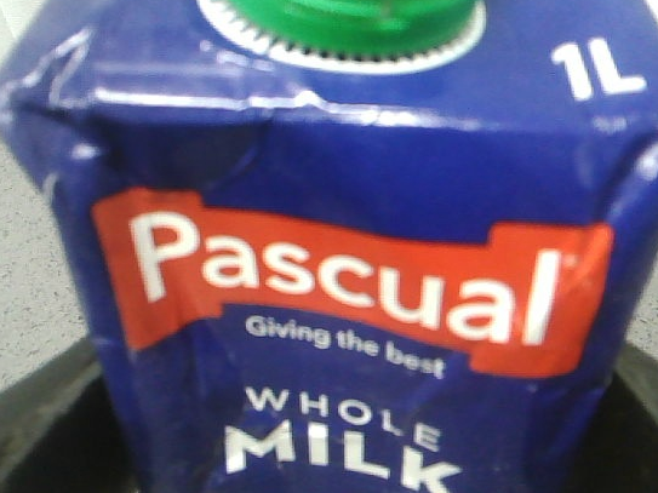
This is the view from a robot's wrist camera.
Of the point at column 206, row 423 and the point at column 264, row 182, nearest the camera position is the point at column 264, row 182.
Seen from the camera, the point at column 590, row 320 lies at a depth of 62 millimetres.
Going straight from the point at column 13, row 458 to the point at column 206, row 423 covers 23 millimetres.
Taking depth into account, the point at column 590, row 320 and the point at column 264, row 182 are 37 millimetres apart.
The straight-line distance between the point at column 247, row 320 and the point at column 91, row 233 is 20 millimetres.
